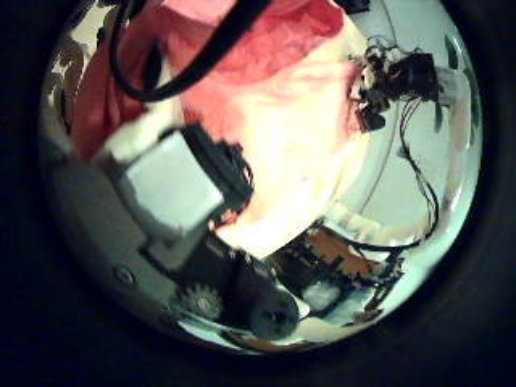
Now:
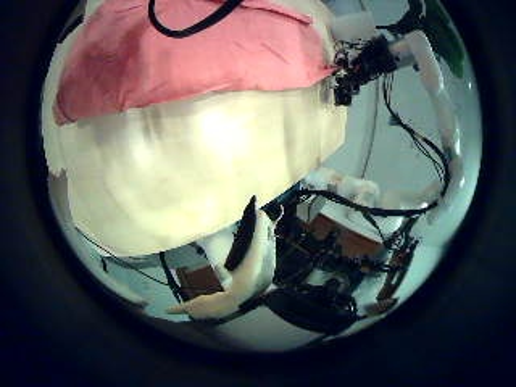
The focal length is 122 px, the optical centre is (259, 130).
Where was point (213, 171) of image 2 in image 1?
[264, 236]
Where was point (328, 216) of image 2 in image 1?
[331, 231]
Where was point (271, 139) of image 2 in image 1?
[308, 203]
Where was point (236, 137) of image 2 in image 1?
[285, 213]
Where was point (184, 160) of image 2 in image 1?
[247, 237]
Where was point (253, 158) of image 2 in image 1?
[292, 220]
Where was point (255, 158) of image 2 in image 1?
[293, 219]
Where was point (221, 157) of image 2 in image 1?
[272, 227]
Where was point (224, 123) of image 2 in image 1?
[280, 208]
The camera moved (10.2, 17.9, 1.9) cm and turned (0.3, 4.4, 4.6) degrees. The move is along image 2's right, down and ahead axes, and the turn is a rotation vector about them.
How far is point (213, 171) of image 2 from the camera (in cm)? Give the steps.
In image 1: (264, 236)
Lens distortion: too large to triangulate
Depth ≈ 21.6 cm
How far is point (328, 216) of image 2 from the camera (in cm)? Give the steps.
In image 1: (331, 231)
Lens distortion: too large to triangulate
Depth ≈ 121.6 cm
